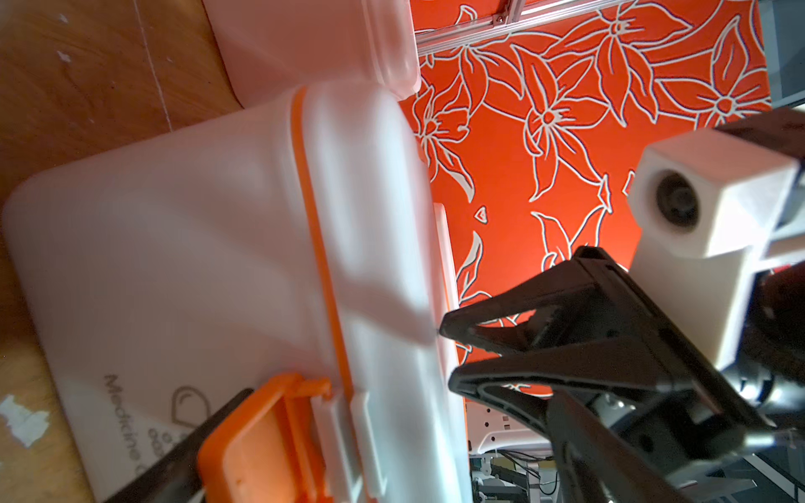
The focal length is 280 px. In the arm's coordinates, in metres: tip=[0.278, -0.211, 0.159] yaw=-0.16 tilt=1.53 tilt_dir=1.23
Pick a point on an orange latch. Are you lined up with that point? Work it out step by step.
Orange latch: pixel (260, 435)
Spot straight below the gripper: (145, 436)
Error right in the picture ~ -0.023 m, ignoring height (the point only appears right of the landing spot because of the viewpoint)
Error up in the picture ~ -0.015 m
Picture right, in the arm's axes = (cos(yaw), sin(yaw)) = (cos(-0.16), sin(-0.16)) = (0.987, -0.159)
Picture up, in the arm's axes = (-sin(yaw), cos(yaw)) = (0.159, 0.987)
Move = error right * picture right + error up * picture up = -0.023 * (0.987, -0.159) + (-0.015) * (0.159, 0.987) = (-0.025, -0.011) m
New position = tip + move = (0.278, -0.211) + (-0.025, -0.011) = (0.253, -0.222) m
Length of the move = sqrt((-0.025)**2 + (-0.011)**2) = 0.027 m
Lined up (within 0.02 m)? 0.027 >= 0.02, so no
